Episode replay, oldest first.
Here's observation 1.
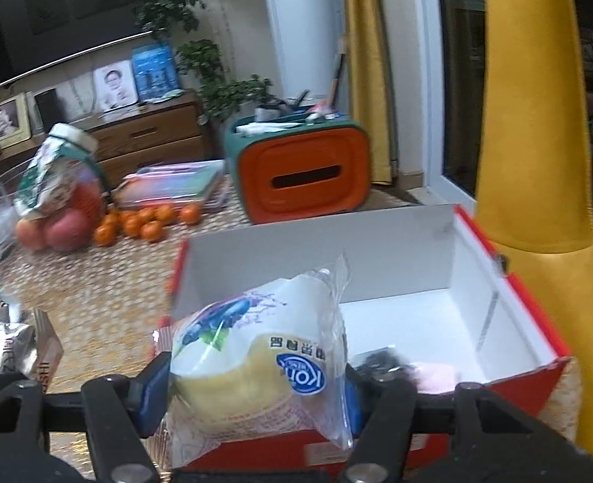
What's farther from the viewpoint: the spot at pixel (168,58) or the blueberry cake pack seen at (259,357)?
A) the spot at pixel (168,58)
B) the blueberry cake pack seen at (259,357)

A)

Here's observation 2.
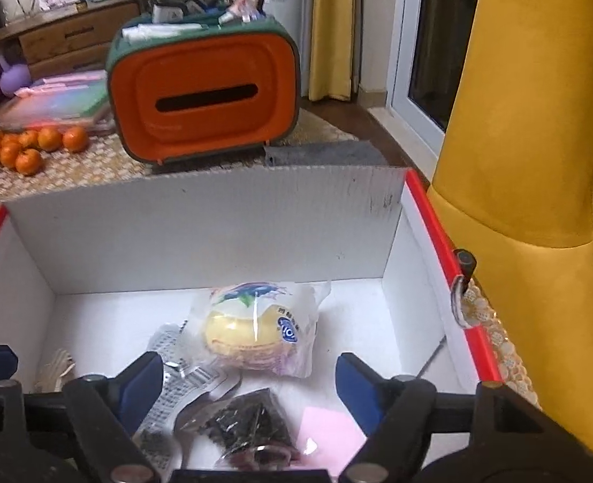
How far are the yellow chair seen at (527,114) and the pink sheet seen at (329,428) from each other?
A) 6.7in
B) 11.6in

B)

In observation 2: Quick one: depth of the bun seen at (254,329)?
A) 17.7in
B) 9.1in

B)

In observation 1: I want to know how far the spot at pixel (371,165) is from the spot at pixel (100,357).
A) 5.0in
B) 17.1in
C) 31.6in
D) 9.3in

B)

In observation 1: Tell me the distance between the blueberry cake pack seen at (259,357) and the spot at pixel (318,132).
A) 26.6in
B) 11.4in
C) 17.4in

C)

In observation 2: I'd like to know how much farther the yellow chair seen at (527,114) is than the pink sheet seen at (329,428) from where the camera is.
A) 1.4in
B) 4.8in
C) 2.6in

C)

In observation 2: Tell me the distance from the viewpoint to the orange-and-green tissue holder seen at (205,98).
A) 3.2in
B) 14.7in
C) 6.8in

B)

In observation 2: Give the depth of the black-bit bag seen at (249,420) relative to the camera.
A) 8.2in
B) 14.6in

A)

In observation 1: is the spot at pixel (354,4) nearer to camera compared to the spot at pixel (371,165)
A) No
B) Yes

A)

